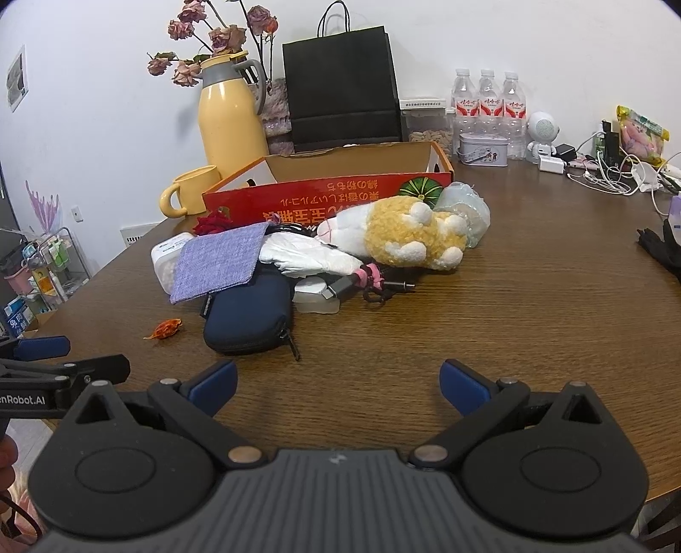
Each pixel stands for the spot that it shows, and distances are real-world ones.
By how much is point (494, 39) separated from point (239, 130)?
0.646 m

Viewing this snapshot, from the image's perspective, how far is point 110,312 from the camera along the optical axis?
1.045 ft

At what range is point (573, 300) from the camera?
0.229 meters

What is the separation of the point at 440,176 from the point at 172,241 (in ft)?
1.073

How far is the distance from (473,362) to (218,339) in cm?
18.4

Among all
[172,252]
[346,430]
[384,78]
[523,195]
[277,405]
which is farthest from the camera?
[384,78]

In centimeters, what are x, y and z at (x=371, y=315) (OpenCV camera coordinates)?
(2.5, 2.5, 25.7)

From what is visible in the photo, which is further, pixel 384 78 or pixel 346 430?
pixel 384 78

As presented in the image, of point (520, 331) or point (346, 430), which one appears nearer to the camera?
point (346, 430)

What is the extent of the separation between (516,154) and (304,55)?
561 millimetres

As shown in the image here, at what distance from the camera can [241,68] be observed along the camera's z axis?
1.740 feet

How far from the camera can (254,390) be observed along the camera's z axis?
206 millimetres

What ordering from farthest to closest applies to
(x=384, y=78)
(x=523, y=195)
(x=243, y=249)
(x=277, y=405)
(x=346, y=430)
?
(x=384, y=78) → (x=523, y=195) → (x=243, y=249) → (x=277, y=405) → (x=346, y=430)

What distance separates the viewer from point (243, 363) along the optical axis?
23.0cm

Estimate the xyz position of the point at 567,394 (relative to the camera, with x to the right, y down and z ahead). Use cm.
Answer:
(6.6, 3.2, 7.1)

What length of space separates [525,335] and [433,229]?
0.113 m

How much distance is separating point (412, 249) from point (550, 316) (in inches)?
5.11

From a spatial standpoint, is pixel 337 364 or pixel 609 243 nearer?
pixel 337 364

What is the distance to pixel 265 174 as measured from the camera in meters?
0.571

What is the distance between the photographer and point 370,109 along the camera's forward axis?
2.057ft

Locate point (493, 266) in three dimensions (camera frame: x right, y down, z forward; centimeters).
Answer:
(15.2, -1.8, 29.0)

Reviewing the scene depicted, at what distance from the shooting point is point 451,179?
0.333 m

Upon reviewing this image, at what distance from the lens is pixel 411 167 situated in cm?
54.2
